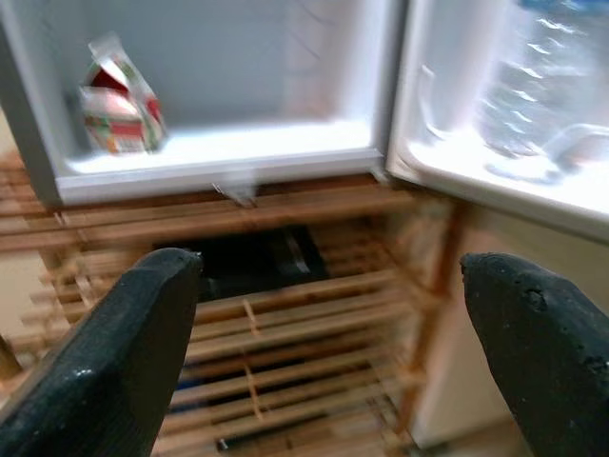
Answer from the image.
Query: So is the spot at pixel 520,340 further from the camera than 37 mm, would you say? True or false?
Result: true
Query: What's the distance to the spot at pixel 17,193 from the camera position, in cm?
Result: 44.3 cm
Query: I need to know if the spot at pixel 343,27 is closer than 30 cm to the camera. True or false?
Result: false
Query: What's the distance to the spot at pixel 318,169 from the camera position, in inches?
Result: 18.6 in
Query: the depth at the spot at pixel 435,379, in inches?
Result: 27.4 in
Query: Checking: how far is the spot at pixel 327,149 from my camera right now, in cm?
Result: 46.8 cm
